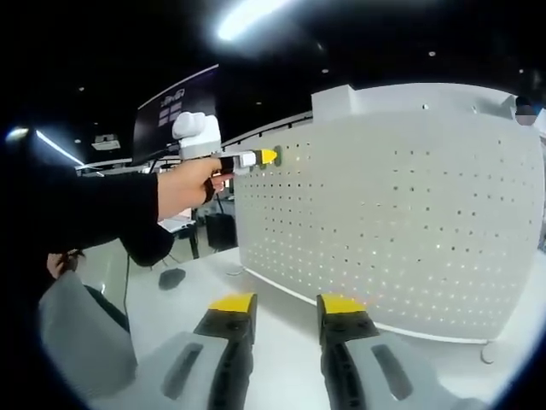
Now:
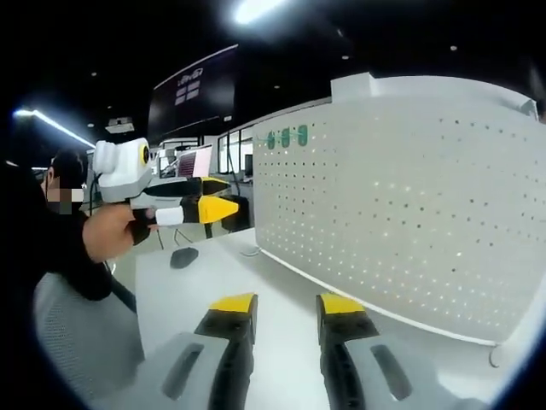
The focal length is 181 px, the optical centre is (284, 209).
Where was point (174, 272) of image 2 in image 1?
[163, 293]
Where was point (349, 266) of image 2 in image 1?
[339, 284]
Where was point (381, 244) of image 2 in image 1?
[369, 261]
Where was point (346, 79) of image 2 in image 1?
[326, 93]
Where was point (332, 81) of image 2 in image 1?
[312, 95]
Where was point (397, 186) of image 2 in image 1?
[381, 203]
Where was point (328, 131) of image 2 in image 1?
[310, 151]
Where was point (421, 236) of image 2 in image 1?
[408, 250]
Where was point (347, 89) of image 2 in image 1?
[328, 102]
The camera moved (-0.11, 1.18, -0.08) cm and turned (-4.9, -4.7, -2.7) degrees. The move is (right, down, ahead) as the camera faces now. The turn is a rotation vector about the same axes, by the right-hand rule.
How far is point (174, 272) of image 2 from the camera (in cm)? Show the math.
Same point in image 1: (163, 293)
Lens distortion: too large to triangulate
Depth by eye: about 38.9 cm
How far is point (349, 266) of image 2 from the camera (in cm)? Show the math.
Same point in image 1: (339, 284)
Lens distortion: too large to triangulate
Depth by eye: about 30.9 cm
